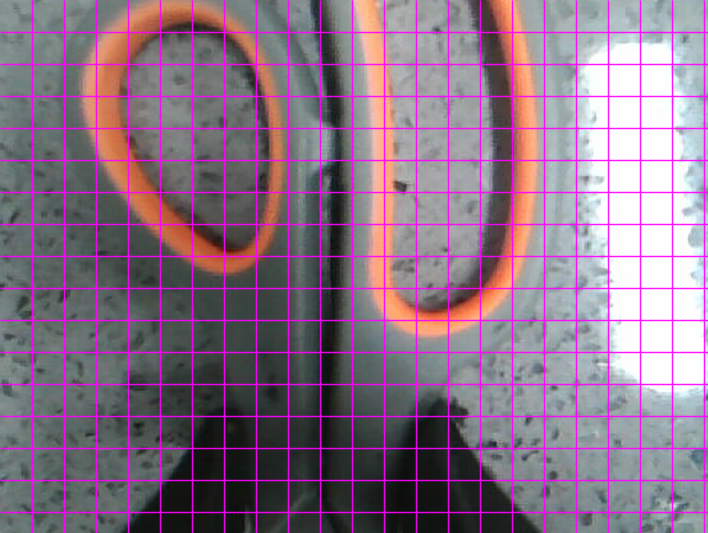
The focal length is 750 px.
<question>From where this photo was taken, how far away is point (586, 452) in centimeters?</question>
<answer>12.7cm</answer>
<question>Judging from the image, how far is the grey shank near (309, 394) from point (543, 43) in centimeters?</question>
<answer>6.4cm</answer>
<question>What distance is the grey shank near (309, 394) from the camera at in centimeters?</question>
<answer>11.5cm</answer>
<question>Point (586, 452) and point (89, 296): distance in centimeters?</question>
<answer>8.8cm</answer>
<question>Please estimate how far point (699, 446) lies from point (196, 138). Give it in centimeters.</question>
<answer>9.7cm</answer>
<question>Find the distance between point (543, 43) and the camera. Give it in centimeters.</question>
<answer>11.4cm</answer>
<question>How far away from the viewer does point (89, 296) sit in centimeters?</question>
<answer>13.0cm</answer>
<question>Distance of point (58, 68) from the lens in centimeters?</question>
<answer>12.6cm</answer>
